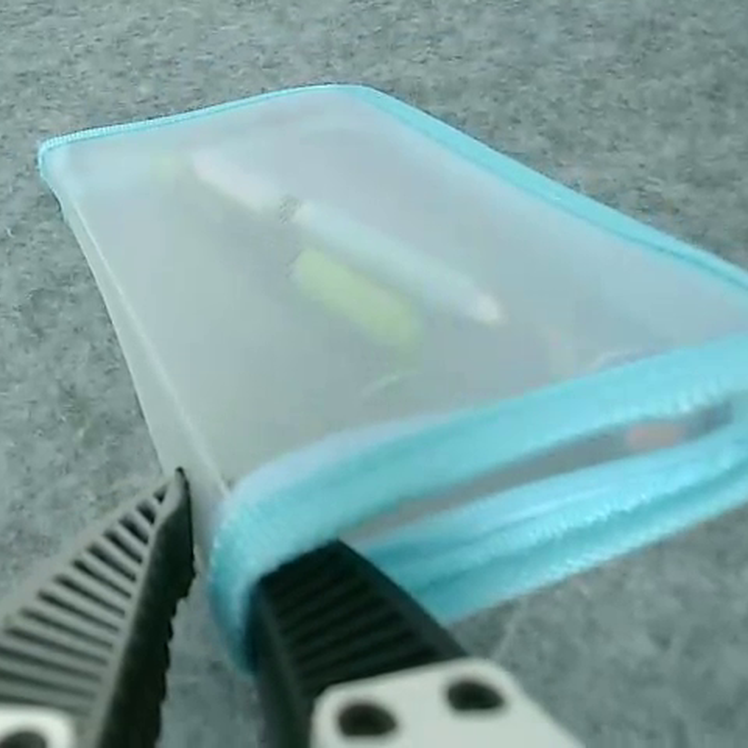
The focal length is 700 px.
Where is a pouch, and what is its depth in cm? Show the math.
Pixel: (245, 312)
Endpoints: (148, 424), (638, 222)
Size in pixels = √((638 - 148)² + (424 - 222)²) = 530 px
Actual size ≈ 16.4 cm
Depth = focal length × actual size / size in pixels = 700 × 16.4 / 530 = 21.7 cm
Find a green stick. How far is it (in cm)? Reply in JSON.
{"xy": [356, 301], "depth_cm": 20.5}
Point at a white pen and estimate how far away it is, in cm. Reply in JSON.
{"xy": [360, 248], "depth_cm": 22.6}
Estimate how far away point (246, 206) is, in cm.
24.4
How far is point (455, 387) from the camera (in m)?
0.19
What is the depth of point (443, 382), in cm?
19.1
